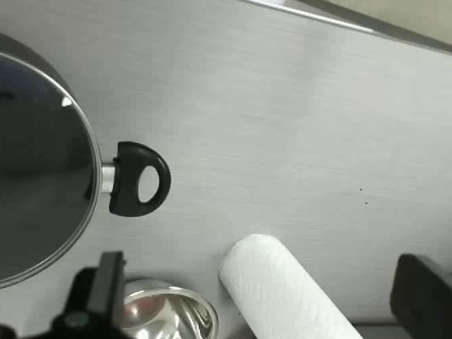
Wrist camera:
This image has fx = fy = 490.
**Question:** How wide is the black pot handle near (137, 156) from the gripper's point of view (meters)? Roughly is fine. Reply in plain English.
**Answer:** The black pot handle near (137, 156) is approximately 0.06m in width.

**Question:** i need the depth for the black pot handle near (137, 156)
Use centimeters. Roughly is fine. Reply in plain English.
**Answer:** The black pot handle near (137, 156) lies at roughly 48cm from the camera.

